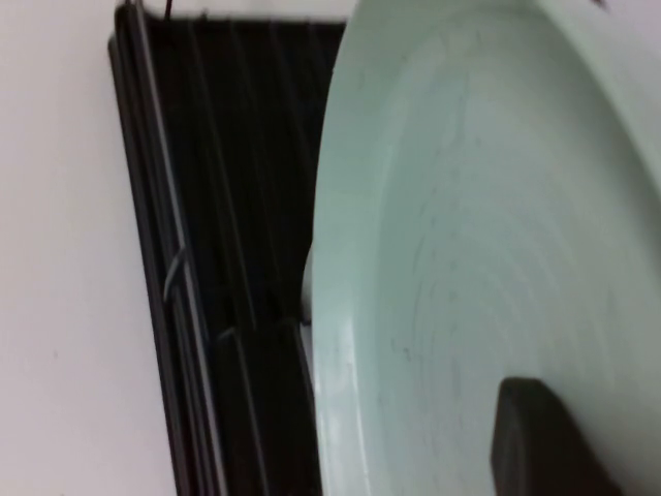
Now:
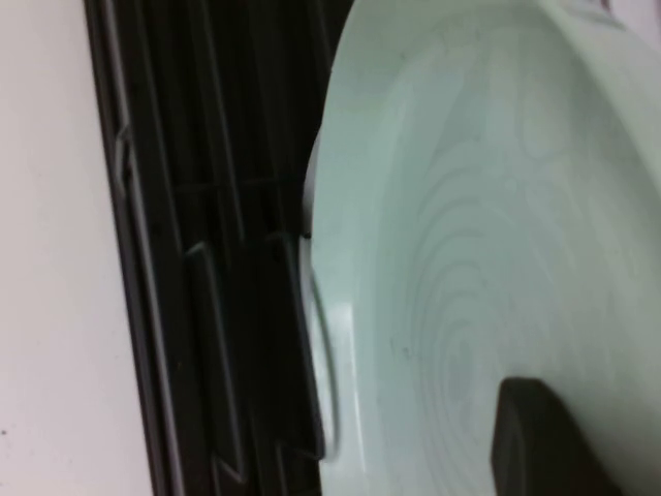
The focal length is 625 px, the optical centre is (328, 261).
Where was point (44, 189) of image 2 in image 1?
[101, 306]
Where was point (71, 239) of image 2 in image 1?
[121, 344]
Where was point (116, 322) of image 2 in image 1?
[157, 411]
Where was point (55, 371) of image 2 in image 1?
[109, 454]
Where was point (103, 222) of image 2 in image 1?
[146, 330]
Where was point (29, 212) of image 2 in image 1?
[89, 324]
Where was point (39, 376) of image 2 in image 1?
[96, 459]
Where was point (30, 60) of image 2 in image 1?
[90, 208]
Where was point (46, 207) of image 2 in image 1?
[102, 320]
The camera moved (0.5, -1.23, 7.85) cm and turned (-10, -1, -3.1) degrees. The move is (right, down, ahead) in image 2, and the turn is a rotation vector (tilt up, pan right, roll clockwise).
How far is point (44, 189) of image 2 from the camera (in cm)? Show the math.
Match in image 1: (101, 306)
Lens distortion: small
Corrected for the turn = (101, 306) rotated by (10, 1, 3.1) degrees = (113, 185)
Shift in x = 113 - 44 = 69 px
Pixels from centre = 113 - 328 = -215 px
Depth = (focal length · move right - pixels from centre · move ahead) / shift = (625 · 0.5 - (-215) · 7.85) / 69 = (312.5 - (-1687.75)) / 69 = 2000.25 / 69 = 29.0 cm
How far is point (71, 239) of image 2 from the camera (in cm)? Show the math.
Match in image 1: (121, 344)
Lens distortion: small
Corrected for the turn = (121, 344) rotated by (10, 1, 3.1) degrees = (133, 223)
Shift in x = 133 - 71 = 62 px
Pixels from centre = 133 - 328 = -195 px
Depth = (focal length · move right - pixels from centre · move ahead) / shift = (625 · 0.5 - (-195) · 7.85) / 62 = (312.5 - (-1530.75)) / 62 = 1843.25 / 62 = 29.7 cm
